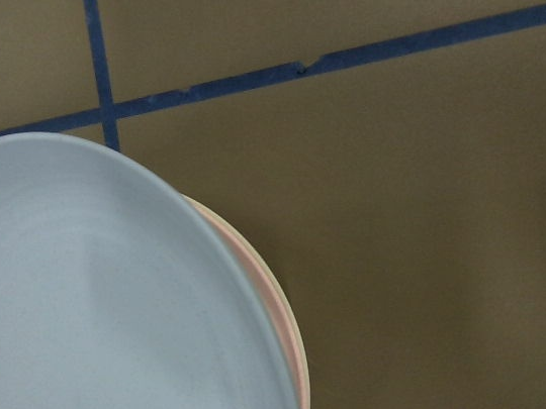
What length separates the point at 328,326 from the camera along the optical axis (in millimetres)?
262

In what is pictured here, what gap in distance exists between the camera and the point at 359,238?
0.257m

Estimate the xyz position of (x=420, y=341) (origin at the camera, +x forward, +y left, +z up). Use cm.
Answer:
(25.0, -7.9, -7.4)

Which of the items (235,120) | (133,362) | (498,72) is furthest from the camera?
(235,120)

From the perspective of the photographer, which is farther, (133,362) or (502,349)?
(502,349)

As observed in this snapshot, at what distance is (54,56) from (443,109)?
24.1 centimetres

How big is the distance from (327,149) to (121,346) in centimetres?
14.7

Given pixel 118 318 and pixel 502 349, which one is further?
pixel 502 349

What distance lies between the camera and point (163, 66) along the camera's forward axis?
28.3 cm

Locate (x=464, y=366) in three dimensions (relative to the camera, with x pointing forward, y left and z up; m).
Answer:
(0.245, -0.100, -0.085)

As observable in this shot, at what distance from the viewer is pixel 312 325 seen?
0.264 metres

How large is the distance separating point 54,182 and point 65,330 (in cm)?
6.3

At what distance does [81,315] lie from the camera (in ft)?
0.630

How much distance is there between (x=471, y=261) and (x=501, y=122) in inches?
2.83

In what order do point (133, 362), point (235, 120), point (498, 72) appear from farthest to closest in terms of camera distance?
point (235, 120) > point (498, 72) > point (133, 362)

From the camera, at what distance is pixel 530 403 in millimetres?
239

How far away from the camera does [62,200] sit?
190 millimetres

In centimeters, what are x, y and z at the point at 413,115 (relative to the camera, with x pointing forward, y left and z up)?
(25.0, -7.4, 4.7)

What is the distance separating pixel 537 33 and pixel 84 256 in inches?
9.35

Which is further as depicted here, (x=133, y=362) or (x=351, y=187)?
(x=351, y=187)

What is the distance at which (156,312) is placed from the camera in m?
0.183

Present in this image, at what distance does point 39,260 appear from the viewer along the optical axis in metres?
0.196

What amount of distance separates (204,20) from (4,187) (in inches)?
5.90
